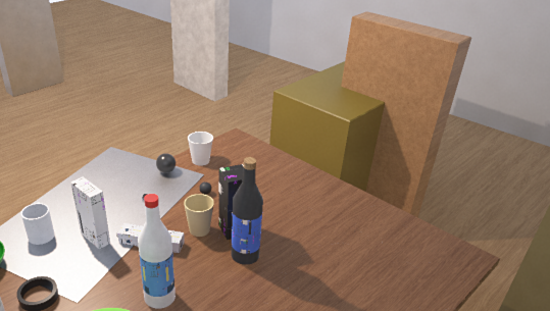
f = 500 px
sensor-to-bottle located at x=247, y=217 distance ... 1.22 m.
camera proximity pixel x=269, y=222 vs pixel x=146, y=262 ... Pixel x=146, y=262.
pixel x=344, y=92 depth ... 2.22 m.
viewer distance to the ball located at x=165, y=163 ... 1.60 m.
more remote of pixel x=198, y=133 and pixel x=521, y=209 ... Pixel x=521, y=209.
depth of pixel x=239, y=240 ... 1.26 m.
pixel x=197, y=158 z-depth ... 1.68 m.
